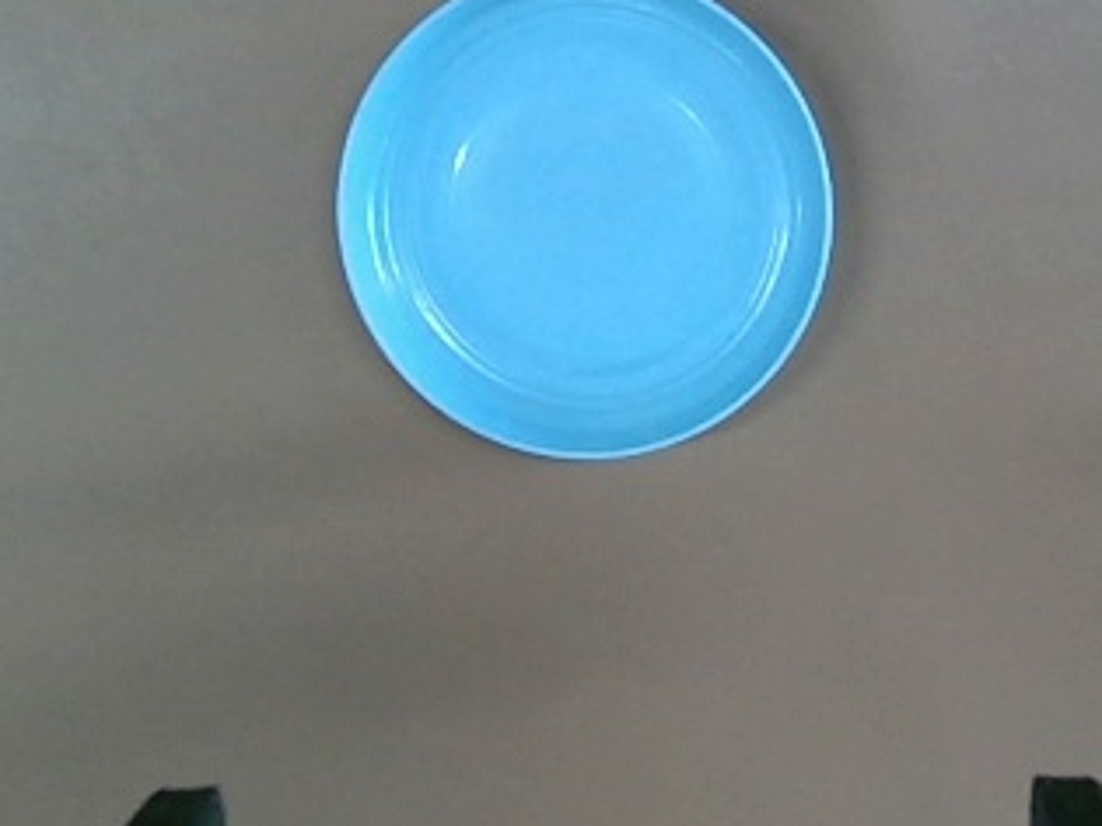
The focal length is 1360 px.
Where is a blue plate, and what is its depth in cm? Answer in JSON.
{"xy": [582, 183], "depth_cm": 55.8}
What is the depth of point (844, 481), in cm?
57.8
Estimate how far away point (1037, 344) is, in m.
0.569
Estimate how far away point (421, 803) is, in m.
0.601
